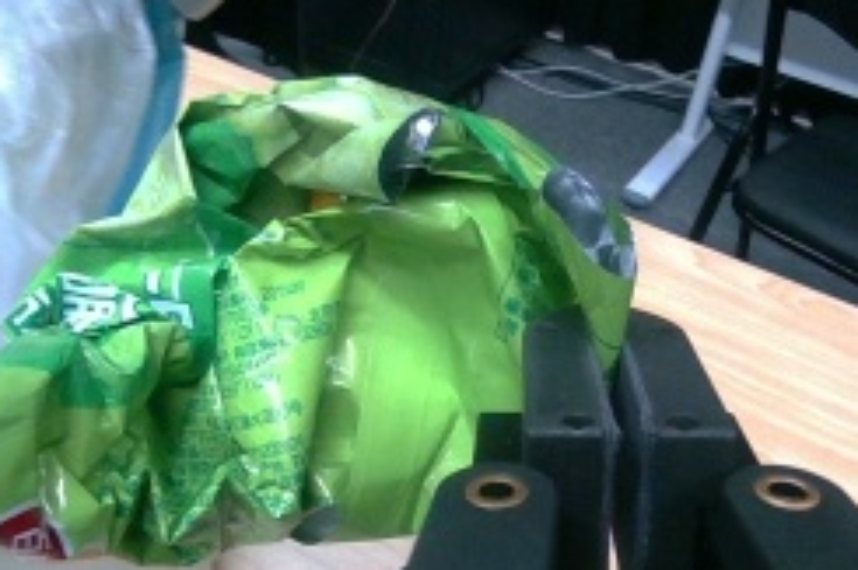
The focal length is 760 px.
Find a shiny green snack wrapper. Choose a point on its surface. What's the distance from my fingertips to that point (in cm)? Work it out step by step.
Where the fingertips would meet: at (580, 397), depth ≈ 11.2 cm
Shiny green snack wrapper: at (250, 368), depth ≈ 9.6 cm
Ahead = object depth - fingertip depth = 9.6 - 11.2 = -1.6 cm
Right of the fingertips ≈ -4.3 cm
Down from the fingertips ≈ -0.5 cm
Distance = √(ahead² + right² + down²) = √((-1.6)² + (-4.3)² + (-0.5)²) = 4.6 cm
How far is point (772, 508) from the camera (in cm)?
7.0
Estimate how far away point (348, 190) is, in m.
0.110
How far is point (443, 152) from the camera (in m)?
0.110
